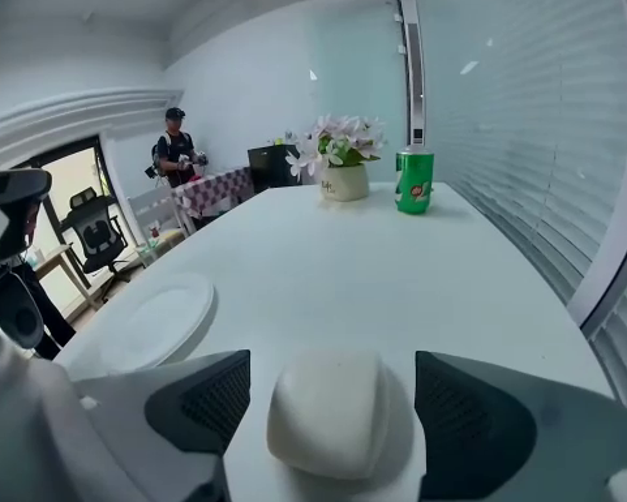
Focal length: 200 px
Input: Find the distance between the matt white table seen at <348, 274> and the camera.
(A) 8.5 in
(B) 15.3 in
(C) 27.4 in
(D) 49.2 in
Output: A
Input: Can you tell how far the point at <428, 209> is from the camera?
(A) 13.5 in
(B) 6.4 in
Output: A
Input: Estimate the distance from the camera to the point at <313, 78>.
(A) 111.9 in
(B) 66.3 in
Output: B
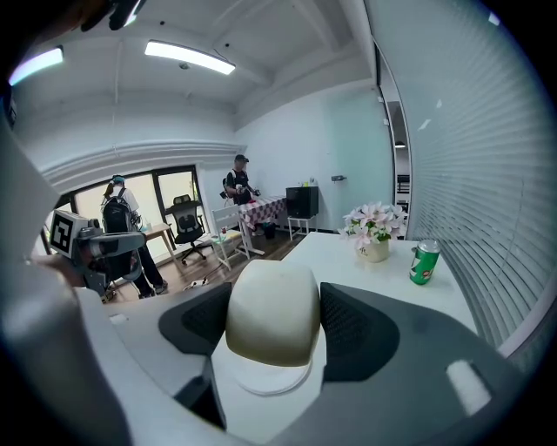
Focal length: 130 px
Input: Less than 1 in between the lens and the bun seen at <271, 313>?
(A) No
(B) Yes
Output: A
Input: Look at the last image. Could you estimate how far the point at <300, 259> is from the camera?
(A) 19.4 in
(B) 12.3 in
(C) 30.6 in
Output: A
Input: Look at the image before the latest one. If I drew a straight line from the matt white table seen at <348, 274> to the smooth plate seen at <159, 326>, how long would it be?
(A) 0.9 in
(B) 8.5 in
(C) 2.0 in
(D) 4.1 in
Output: B
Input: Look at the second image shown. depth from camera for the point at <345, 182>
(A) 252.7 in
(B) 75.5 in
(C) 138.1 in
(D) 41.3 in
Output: B
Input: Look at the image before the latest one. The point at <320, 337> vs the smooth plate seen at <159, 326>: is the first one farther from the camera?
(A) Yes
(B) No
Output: B
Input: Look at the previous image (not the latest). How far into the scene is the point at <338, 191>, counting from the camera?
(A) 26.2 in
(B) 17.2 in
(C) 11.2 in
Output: B
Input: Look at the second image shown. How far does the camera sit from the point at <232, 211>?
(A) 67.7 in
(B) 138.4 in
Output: A
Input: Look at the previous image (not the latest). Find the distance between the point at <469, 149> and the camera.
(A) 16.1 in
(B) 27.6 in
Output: A
